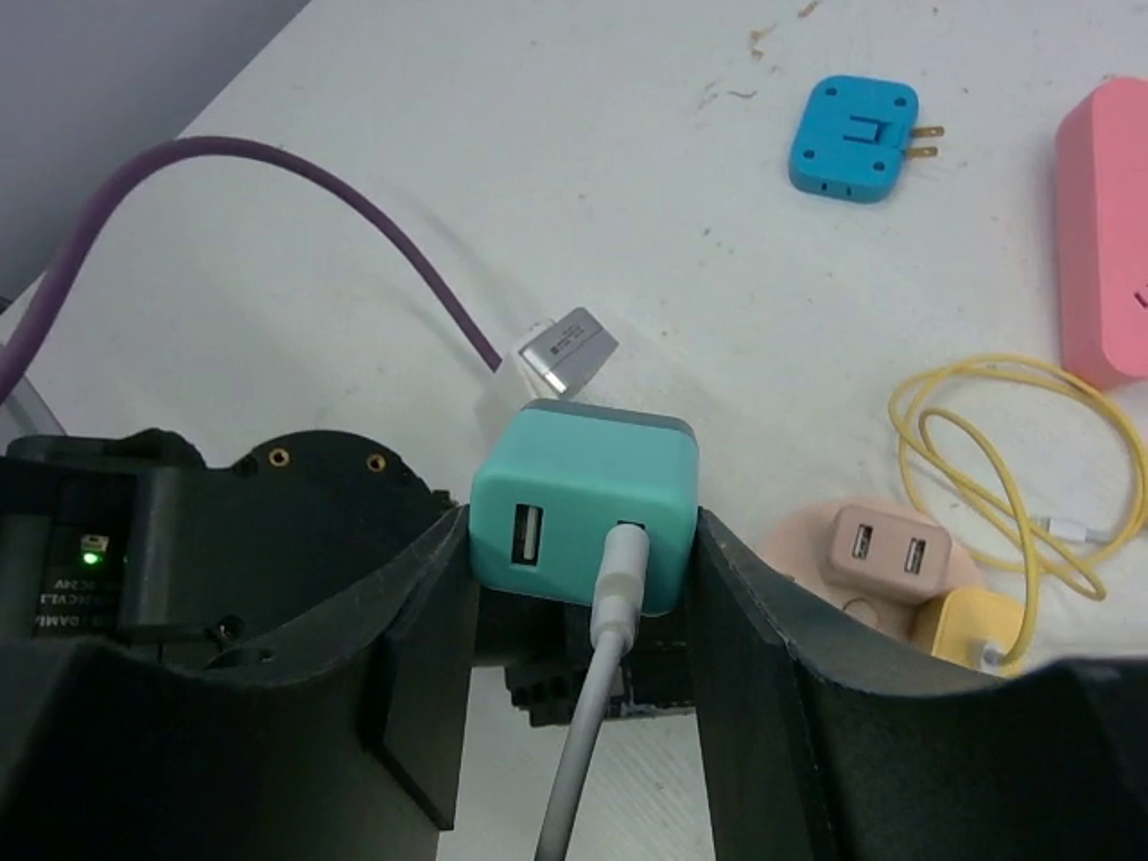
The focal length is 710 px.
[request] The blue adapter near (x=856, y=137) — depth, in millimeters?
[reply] Around 363 millimeters
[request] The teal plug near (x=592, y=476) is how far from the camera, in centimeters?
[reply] Around 12.1 centimeters
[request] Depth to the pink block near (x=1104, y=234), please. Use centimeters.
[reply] Around 29.8 centimeters
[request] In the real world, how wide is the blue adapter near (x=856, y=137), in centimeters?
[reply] Around 5.5 centimeters
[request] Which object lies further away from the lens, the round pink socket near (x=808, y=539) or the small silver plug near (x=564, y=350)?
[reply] The round pink socket
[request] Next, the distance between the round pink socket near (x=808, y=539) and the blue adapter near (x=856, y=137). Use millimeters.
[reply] Around 209 millimeters
